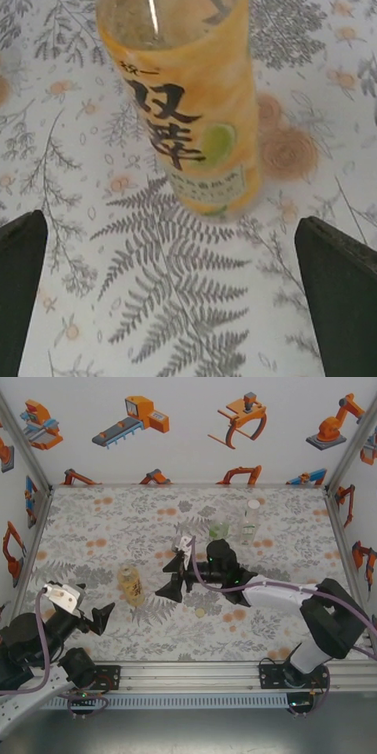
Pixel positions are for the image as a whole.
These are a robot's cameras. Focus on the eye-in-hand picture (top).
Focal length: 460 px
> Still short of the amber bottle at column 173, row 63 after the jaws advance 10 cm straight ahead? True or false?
false
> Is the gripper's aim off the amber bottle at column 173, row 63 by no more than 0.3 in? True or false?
false
